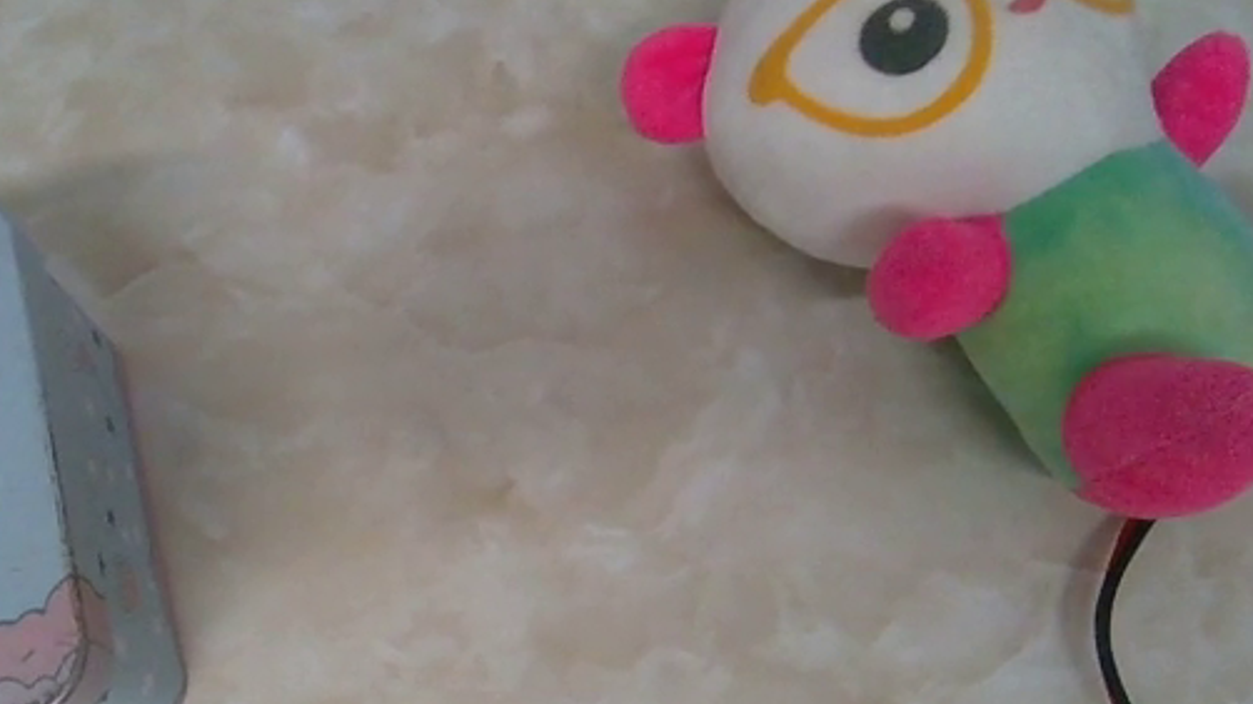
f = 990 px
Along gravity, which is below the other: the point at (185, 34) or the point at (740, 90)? point at (185, 34)
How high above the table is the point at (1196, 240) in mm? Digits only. 64
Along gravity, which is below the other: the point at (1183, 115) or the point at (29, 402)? point at (1183, 115)
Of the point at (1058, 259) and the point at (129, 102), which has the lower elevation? point at (129, 102)
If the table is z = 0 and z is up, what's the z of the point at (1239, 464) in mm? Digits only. 75
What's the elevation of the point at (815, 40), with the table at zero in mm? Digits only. 71
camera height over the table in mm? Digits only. 278
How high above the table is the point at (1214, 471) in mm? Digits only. 72
